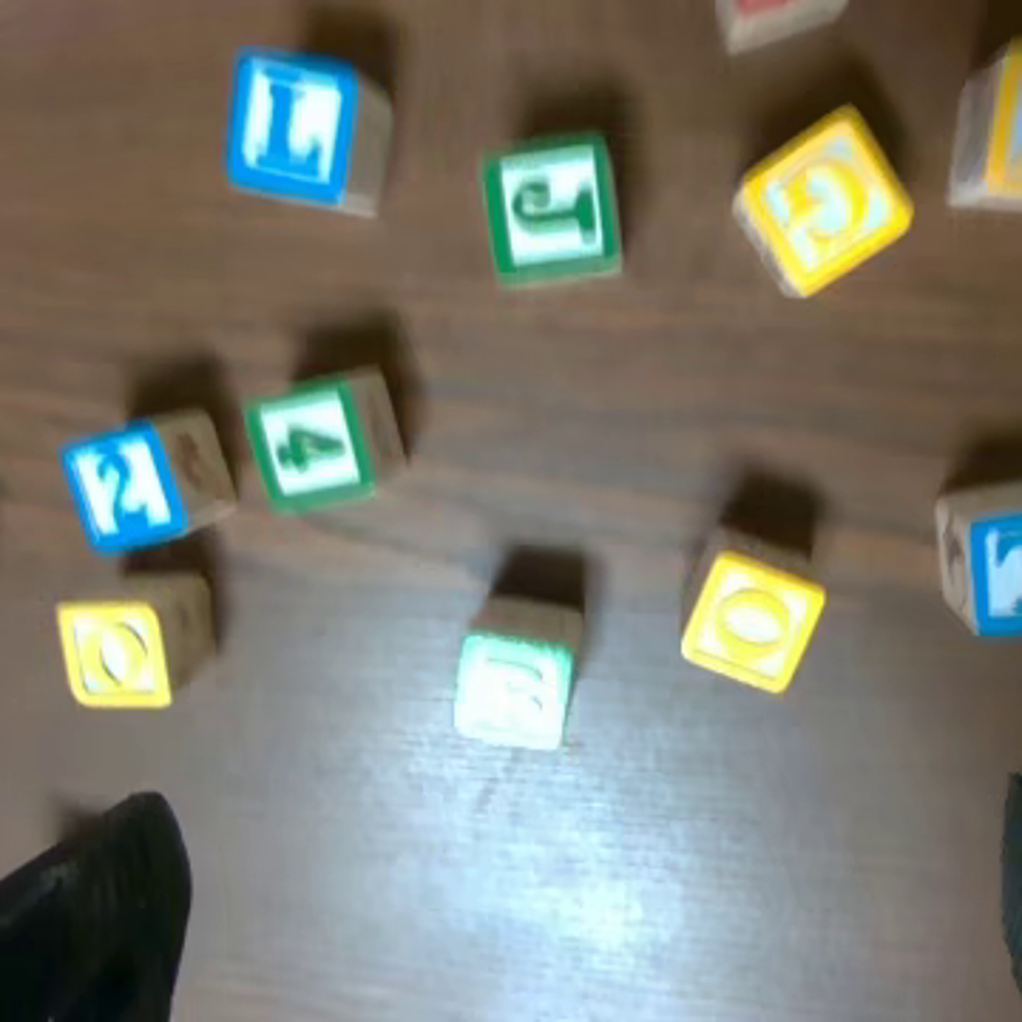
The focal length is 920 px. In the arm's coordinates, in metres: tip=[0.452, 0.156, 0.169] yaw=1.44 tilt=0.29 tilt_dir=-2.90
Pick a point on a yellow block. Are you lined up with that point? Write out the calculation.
Yellow block: at (759, 606)
Where the gripper would land: (638, 531)
Error right in the picture ≈ 0.032 m
Error up in the picture ≈ -0.013 m
Picture right, in the arm's axes = (cos(yaw), sin(yaw)) = (cos(1.44), sin(1.44)) = (0.130, 0.991)
Picture up, in the arm's axes = (-sin(yaw), cos(yaw)) = (-0.991, 0.130)
Move = error right * picture right + error up * picture up = 0.032 * (0.130, 0.991) + (-0.013) * (-0.991, 0.130) = (0.017, 0.030) m
Goal = tip + move = (0.452, 0.156) + (0.017, 0.030) = (0.469, 0.186) m
Length of the move = sqrt(0.017^2 + 0.030^2) = 0.034 m
Lined up (within 0.02 m)? 0.034 >= 0.02, so no
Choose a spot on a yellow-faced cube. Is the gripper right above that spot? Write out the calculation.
Yellow-faced cube: at (134, 628)
Where the gripper would land: (638, 531)
Error right in the picture ≈ -0.138 m
Error up in the picture ≈ -0.025 m
Picture right, in the arm's axes = (cos(yaw), sin(yaw)) = (cos(1.44), sin(1.44)) = (0.130, 0.991)
Picture up, in the arm's axes = (-sin(yaw), cos(yaw)) = (-0.991, 0.130)
Move = error right * picture right + error up * picture up = -0.138 * (0.130, 0.991) + (-0.025) * (-0.991, 0.130) = (0.007, -0.140) m
Goal = tip + move = (0.452, 0.156) + (0.007, -0.140) = (0.459, 0.016) m
Length of the move = sqrt(0.007^2 + (-0.140)^2) = 0.140 m
Lined up (within 0.02 m)? 0.140 >= 0.02, so no
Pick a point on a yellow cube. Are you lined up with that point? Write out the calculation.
Yellow cube: at (821, 200)
Where the gripper would land: (638, 531)
Error right in the picture ≈ 0.042 m
Error up in the picture ≈ 0.085 m
Picture right, in the arm's axes = (cos(yaw), sin(yaw)) = (cos(1.44), sin(1.44)) = (0.130, 0.991)
Picture up, in the arm's axes = (-sin(yaw), cos(yaw)) = (-0.991, 0.130)
Move = error right * picture right + error up * picture up = 0.042 * (0.130, 0.991) + 0.085 * (-0.991, 0.130) = (-0.079, 0.053) m
Goal = tip + move = (0.452, 0.156) + (-0.079, 0.053) = (0.373, 0.209) m
Length of the move = sqrt((-0.079)^2 + 0.053^2) = 0.095 m
Lined up (within 0.02 m)? 0.095 >= 0.02, so no
